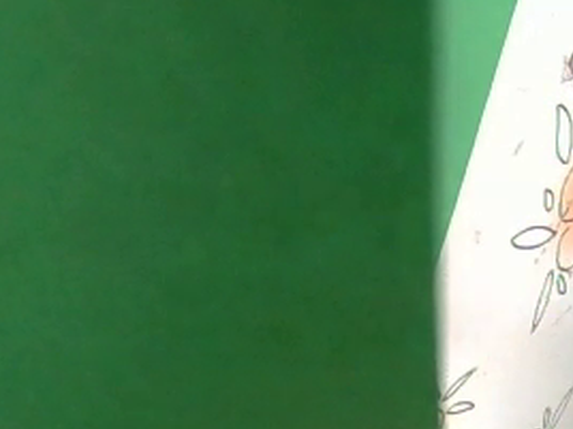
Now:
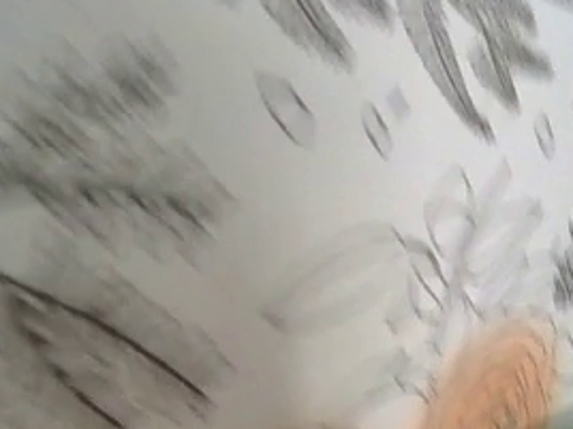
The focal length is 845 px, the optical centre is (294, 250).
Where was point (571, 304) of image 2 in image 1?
out of view
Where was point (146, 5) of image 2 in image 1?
out of view
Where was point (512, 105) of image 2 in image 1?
out of view
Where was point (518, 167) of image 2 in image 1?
out of view
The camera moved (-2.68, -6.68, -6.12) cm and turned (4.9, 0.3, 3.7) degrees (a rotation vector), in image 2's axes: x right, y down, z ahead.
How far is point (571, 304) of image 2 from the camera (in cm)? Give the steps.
In image 1: out of view, so can't triangulate
Depth ~ 13.3 cm
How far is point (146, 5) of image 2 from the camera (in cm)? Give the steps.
In image 1: out of view, so can't triangulate
Depth ~ 6.3 cm
